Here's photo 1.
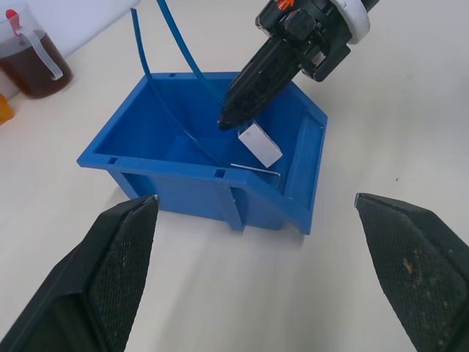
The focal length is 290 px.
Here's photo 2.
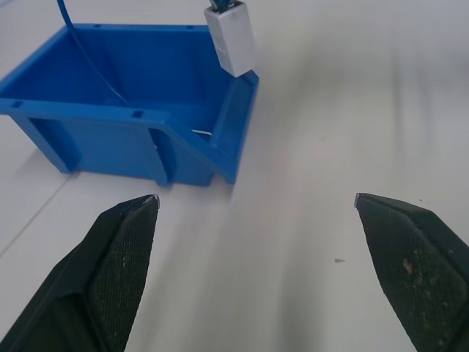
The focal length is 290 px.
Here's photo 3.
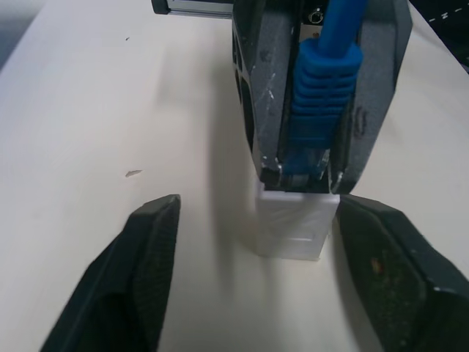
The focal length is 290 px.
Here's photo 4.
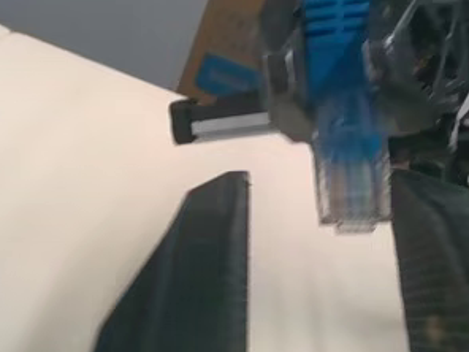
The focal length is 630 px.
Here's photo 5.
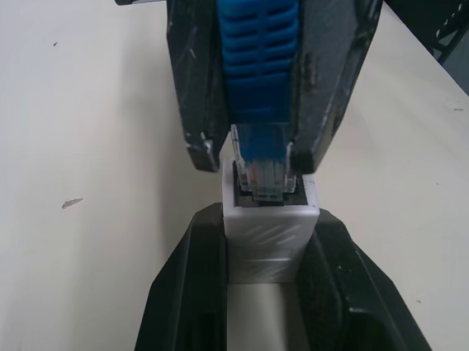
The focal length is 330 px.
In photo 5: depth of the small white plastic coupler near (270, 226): 7.0 centimetres
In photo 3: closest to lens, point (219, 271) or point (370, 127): Point (370, 127)
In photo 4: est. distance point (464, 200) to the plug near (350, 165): 3.7 centimetres
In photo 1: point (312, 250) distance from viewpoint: 23.7 centimetres
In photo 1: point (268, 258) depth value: 24.1 centimetres
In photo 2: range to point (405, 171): 25.0 centimetres
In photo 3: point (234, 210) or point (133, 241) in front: Point (133, 241)
